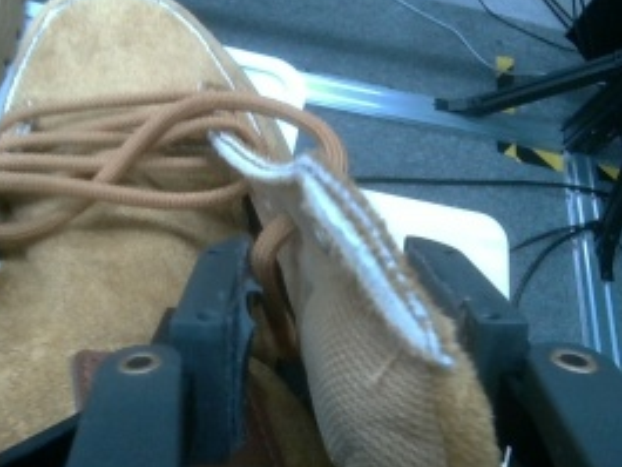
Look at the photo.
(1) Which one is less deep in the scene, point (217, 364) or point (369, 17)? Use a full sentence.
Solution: Of point (217, 364) and point (369, 17), the camera is closer to point (217, 364).
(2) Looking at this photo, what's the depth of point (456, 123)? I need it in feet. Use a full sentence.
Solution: Along the camera's viewing axis, point (456, 123) is 4 ft out.
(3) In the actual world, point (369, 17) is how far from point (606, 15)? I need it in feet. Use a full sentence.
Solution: The Euclidean distance from point (369, 17) to point (606, 15) measures 2 ft.
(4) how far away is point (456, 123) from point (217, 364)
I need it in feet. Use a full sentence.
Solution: The segment joining point (217, 364) and point (456, 123) has a length of 4 ft.
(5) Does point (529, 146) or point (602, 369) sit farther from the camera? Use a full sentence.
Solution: Between point (529, 146) and point (602, 369), the object deeper in the scene is point (529, 146).
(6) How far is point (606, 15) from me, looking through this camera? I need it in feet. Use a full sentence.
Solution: The distance from the camera to point (606, 15) is 4 ft.
